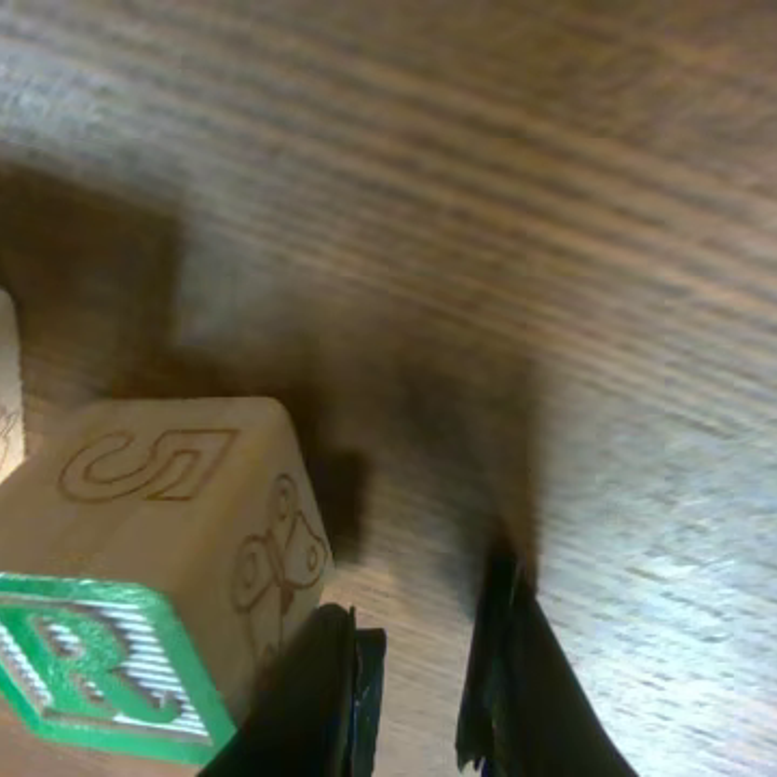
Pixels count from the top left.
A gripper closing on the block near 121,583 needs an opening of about 4.5 cm.
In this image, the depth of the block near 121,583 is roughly 6.4 cm.
